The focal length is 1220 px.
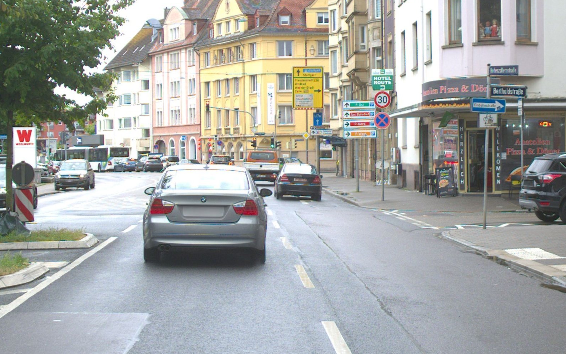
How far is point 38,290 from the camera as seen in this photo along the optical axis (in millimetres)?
13676

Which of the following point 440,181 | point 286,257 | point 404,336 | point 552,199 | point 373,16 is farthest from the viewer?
point 373,16

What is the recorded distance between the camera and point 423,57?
5249 centimetres

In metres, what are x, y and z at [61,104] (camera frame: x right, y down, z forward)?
(-3.84, -1.24, 21.17)

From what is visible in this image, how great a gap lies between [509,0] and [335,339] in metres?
37.8

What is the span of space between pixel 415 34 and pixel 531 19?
10.4 m

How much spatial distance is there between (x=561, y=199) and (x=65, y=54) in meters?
13.5

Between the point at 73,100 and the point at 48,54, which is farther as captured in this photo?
the point at 73,100

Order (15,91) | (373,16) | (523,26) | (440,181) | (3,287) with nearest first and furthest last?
(3,287) → (15,91) → (523,26) → (440,181) → (373,16)

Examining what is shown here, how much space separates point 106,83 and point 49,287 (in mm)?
7396

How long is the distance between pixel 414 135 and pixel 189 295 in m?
43.3

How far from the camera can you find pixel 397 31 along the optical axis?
62312 mm

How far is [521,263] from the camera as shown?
18.2 meters

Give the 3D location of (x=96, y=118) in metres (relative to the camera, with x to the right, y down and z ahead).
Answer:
(-3.29, -1.03, 21.47)

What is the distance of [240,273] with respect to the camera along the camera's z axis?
52.8 ft

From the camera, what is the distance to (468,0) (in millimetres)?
41844

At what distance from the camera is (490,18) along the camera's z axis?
39.9 m

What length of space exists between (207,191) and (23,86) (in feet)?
16.9

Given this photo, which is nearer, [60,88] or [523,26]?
[60,88]

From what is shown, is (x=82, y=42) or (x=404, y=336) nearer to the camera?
(x=404, y=336)

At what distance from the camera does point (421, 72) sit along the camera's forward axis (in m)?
53.2

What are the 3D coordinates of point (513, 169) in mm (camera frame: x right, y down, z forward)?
(7538, -241, 40169)

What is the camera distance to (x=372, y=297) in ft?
44.9
